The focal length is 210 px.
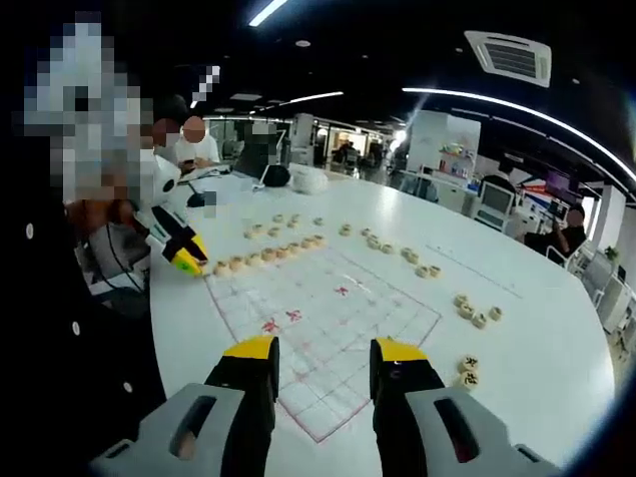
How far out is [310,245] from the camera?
419mm

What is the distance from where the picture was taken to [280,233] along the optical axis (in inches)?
18.34

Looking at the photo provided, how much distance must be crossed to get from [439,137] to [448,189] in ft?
6.592

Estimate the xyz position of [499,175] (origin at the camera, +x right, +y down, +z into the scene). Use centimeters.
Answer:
(215.5, -75.8, 174.6)

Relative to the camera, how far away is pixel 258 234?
17.76 inches

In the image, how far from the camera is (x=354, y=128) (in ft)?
16.042

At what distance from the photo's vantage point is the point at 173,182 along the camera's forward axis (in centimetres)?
24.8

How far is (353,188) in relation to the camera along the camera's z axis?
100.7cm

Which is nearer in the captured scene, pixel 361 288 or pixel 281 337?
pixel 281 337

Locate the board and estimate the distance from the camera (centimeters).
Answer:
[324,320], 25.0 centimeters

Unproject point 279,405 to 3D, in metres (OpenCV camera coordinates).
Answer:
(-0.036, 0.149, 0.143)

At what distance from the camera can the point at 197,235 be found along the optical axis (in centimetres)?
31.1

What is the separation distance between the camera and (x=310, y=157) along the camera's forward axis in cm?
535.8

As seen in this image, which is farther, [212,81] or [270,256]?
[212,81]

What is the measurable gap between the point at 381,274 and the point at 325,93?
5443 millimetres

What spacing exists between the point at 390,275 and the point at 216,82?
553.0 cm

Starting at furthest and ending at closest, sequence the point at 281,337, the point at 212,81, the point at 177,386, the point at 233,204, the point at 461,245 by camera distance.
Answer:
the point at 212,81 → the point at 233,204 → the point at 461,245 → the point at 281,337 → the point at 177,386

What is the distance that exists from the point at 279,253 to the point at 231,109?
660.4cm
